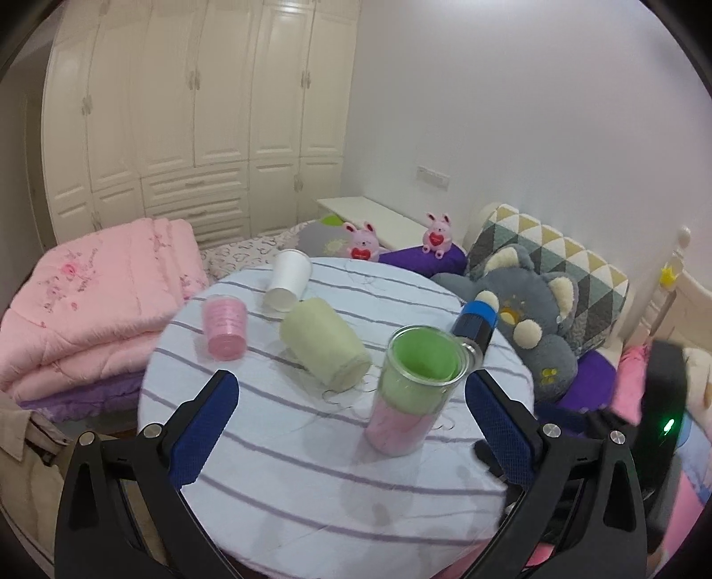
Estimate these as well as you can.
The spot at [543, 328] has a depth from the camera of 69.8cm.
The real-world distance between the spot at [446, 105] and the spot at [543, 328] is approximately 119.7cm.
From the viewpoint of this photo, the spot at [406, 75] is 127.1cm away.
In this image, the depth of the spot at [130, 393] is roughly 62.9cm.
